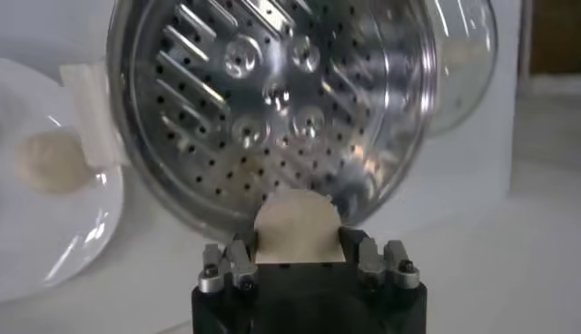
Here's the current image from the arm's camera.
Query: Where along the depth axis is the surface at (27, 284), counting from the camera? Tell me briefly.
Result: From the viewpoint of this photo, the surface at (27, 284) is 41cm away.
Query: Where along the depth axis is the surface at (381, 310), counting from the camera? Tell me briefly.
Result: From the viewpoint of this photo, the surface at (381, 310) is 13cm away.
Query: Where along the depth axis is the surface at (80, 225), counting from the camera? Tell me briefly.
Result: From the viewpoint of this photo, the surface at (80, 225) is 41cm away.
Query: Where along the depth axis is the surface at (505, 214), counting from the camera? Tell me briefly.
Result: From the viewpoint of this photo, the surface at (505, 214) is 63cm away.
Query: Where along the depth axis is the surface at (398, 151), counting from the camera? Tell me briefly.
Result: From the viewpoint of this photo, the surface at (398, 151) is 32cm away.
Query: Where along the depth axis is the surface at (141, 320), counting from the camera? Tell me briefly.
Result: From the viewpoint of this photo, the surface at (141, 320) is 49cm away.
